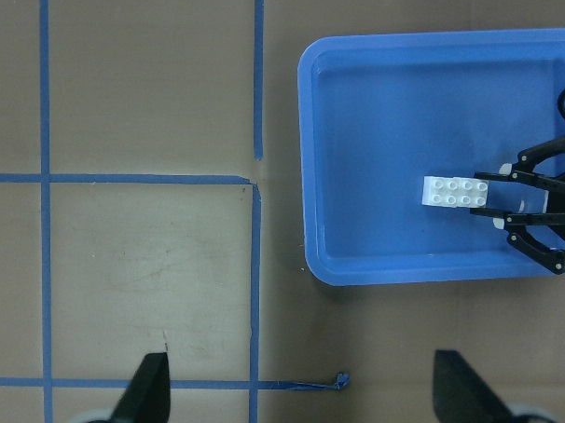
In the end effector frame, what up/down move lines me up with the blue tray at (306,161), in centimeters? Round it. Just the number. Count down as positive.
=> -7
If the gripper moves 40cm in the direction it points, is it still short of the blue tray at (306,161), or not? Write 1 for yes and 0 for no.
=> 0
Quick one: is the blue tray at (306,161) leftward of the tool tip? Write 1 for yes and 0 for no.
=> 0
